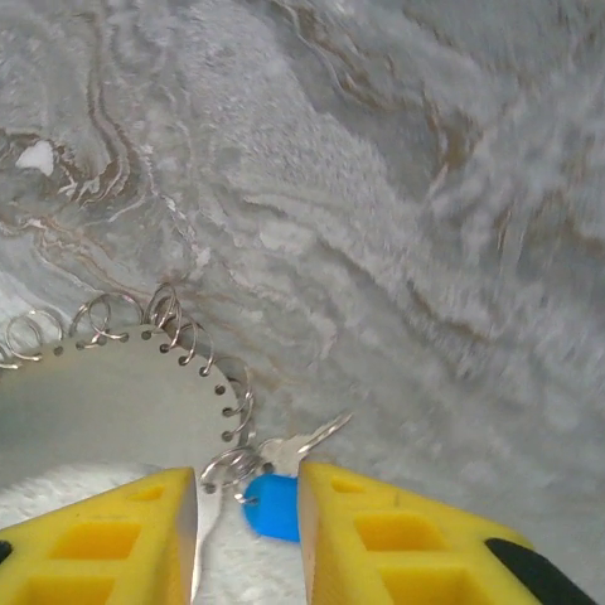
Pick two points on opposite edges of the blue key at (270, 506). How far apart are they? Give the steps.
Physical size ~ 2.2 cm
Endpoints: (269, 474), (272, 537)
Size in the image = sqrt((272 - 269)**2 + (537 - 474)**2) = 63 px
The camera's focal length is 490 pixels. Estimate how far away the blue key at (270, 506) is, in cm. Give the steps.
Depth = focal length * physical size / size in the image = 490 * 2.2 / 63 = 17.1 cm
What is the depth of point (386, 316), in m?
0.20
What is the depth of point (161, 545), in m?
0.06
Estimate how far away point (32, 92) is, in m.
0.26
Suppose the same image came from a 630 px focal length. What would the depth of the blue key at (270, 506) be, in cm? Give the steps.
Depth = focal length * physical size / size in the image = 630 * 2.2 / 63 = 22.0 cm
